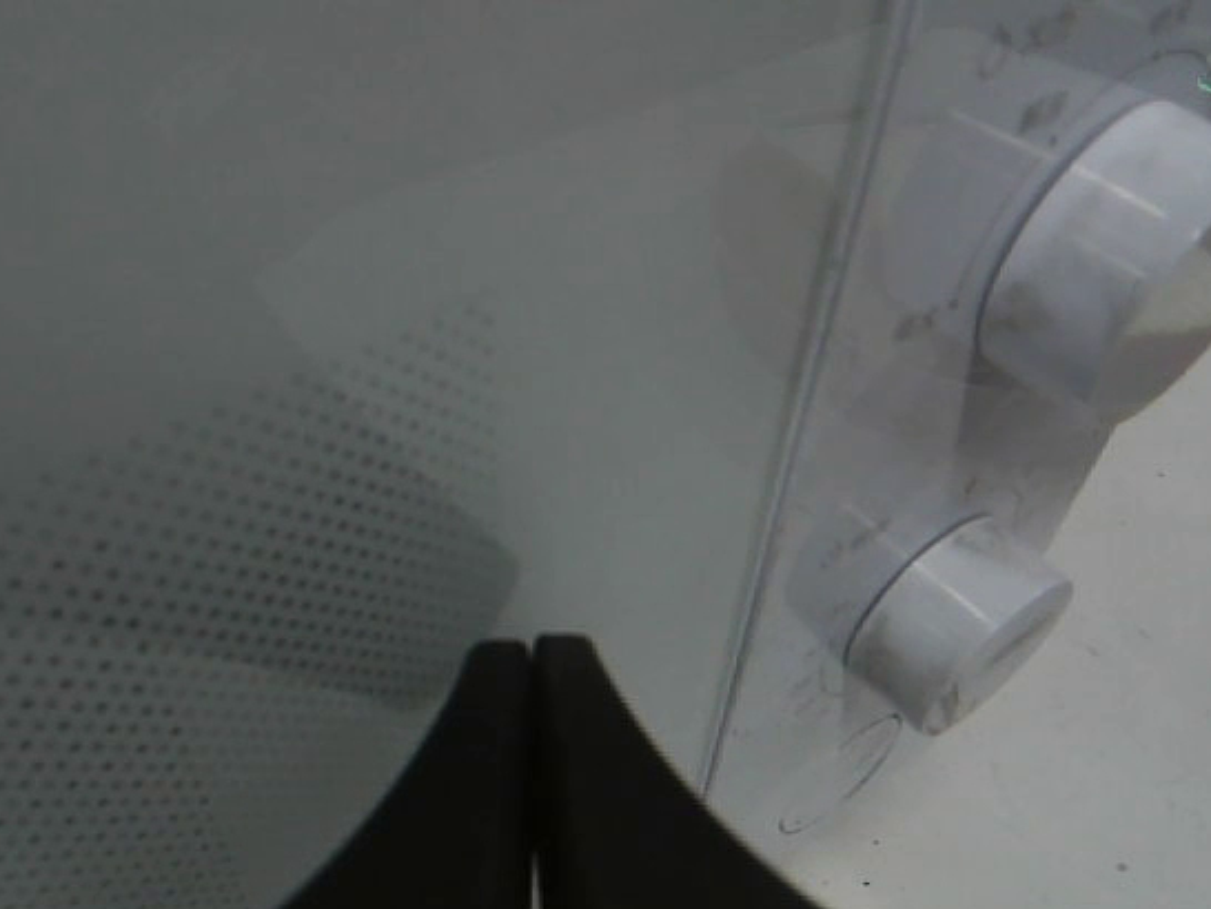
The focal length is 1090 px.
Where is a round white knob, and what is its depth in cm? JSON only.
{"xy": [968, 610], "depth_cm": 17.9}
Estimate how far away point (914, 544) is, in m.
0.18
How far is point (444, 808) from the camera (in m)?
0.08
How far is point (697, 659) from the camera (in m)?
0.17
